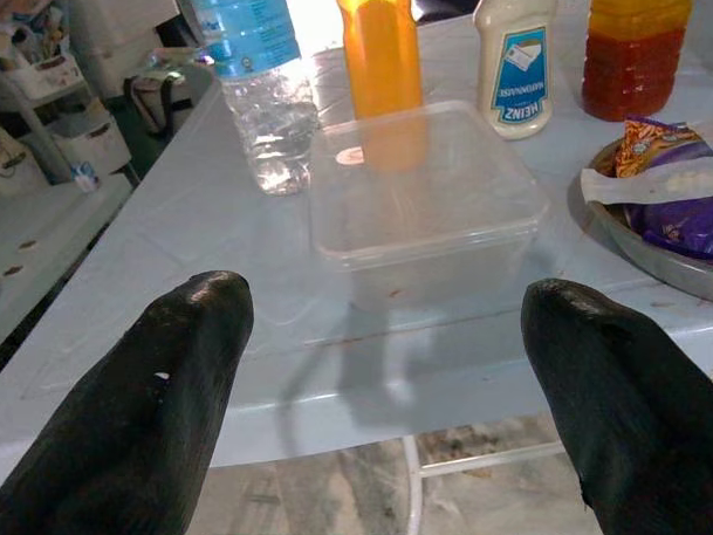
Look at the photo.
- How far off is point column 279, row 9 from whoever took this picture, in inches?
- 12.0 in
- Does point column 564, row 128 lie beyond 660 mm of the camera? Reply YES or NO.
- NO
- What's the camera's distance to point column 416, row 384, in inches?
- 8.1 in
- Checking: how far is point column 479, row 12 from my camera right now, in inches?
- 13.0 in
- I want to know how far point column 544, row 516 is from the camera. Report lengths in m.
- 0.794 m
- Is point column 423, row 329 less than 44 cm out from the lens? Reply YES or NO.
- YES
